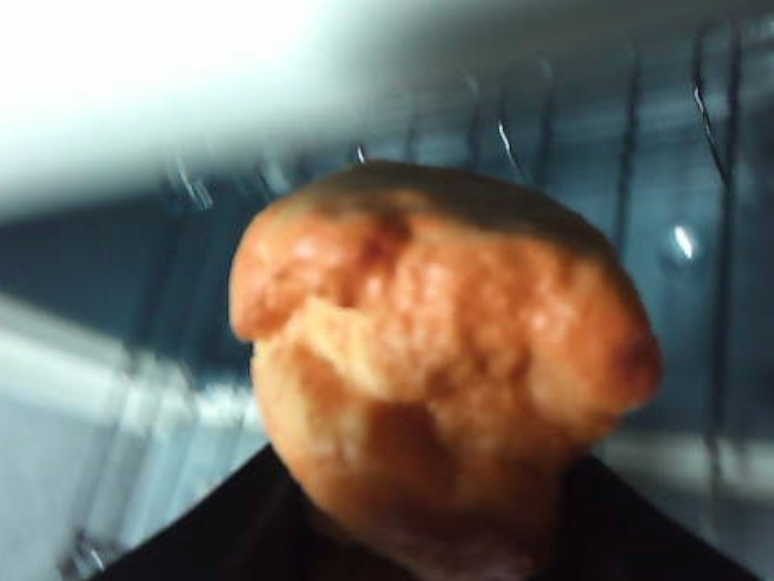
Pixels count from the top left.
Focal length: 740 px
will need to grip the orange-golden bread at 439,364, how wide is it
0.046 m
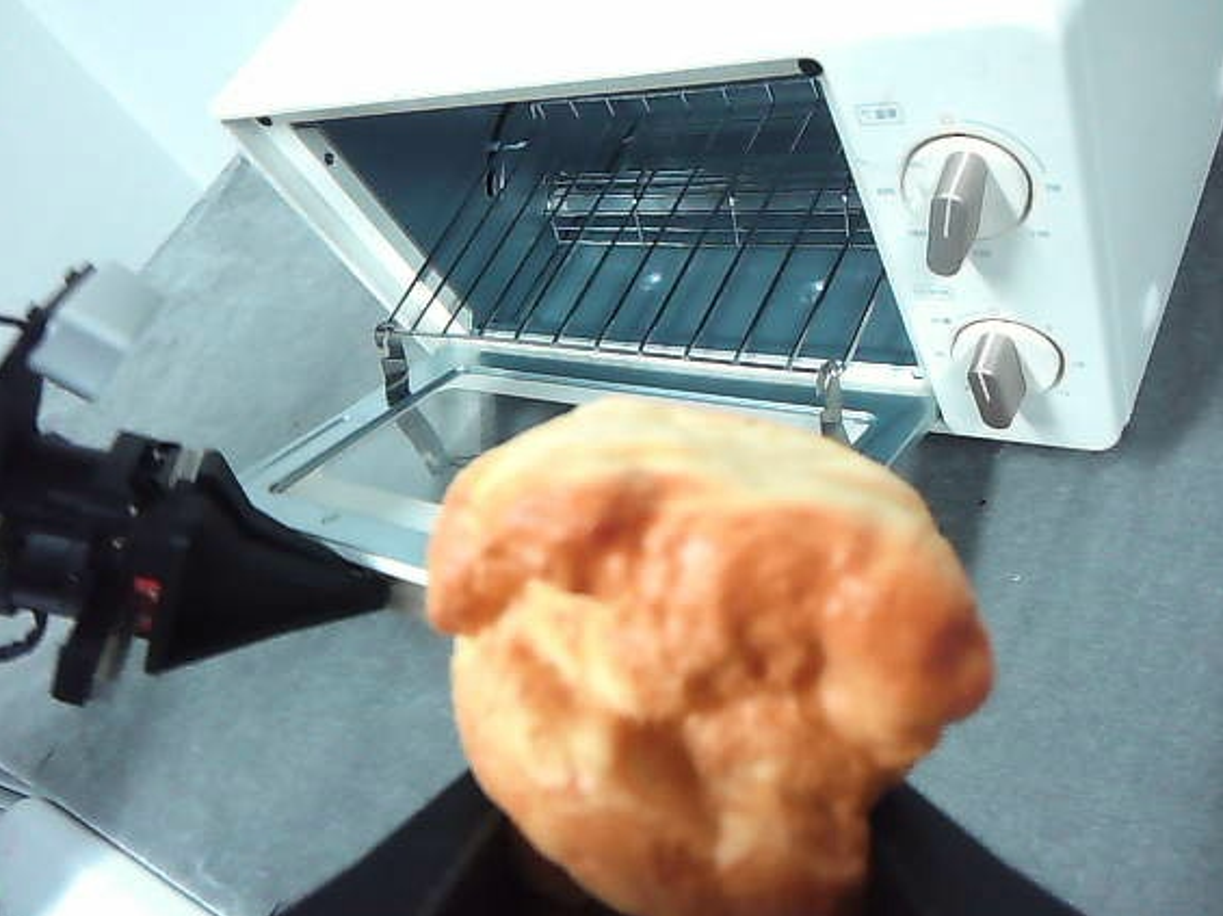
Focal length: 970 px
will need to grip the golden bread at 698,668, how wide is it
0.046 m
